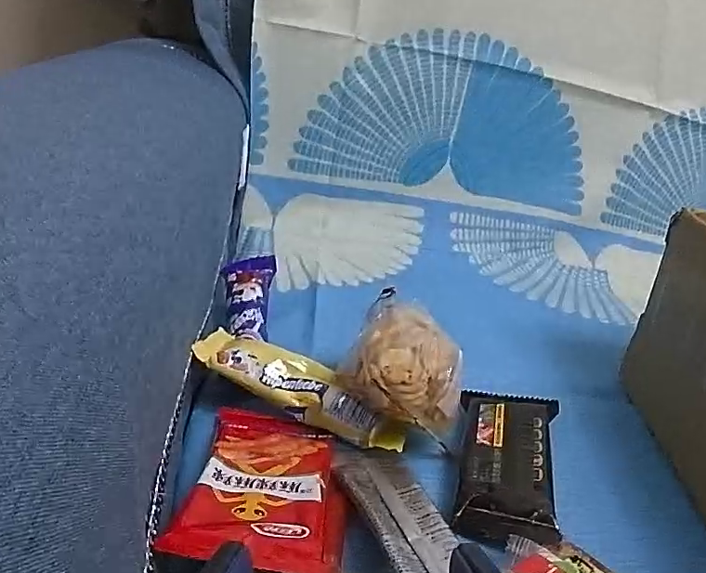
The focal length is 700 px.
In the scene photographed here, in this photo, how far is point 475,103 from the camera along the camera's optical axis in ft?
2.042

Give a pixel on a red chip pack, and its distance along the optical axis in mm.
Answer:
(258, 501), 276 mm

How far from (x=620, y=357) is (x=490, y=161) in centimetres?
23.6

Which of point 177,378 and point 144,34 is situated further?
point 144,34

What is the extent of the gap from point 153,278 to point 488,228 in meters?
0.441

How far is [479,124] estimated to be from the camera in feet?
2.058

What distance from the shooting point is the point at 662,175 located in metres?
0.652

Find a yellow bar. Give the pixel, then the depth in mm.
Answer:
[295,385], 355 mm

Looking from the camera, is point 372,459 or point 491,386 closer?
point 372,459

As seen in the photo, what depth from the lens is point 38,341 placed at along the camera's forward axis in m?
0.155

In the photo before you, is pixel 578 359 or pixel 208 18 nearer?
pixel 578 359

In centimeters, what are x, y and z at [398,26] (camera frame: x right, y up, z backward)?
(4.1, 23.9, -60.1)

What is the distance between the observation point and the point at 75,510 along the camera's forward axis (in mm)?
147

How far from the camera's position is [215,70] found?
1.876 feet

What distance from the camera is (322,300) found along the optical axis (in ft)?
1.658

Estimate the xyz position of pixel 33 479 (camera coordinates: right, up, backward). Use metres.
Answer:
(-0.068, -0.039, -0.130)

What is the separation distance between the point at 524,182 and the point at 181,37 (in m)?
0.354

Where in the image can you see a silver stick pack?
[402, 548]

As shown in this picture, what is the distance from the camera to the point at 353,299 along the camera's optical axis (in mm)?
513

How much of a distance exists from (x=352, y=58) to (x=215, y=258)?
0.265 m

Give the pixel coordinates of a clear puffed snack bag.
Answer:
(402,362)

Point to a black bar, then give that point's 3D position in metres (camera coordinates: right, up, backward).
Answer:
(509, 474), at (0.076, -0.089, -0.318)
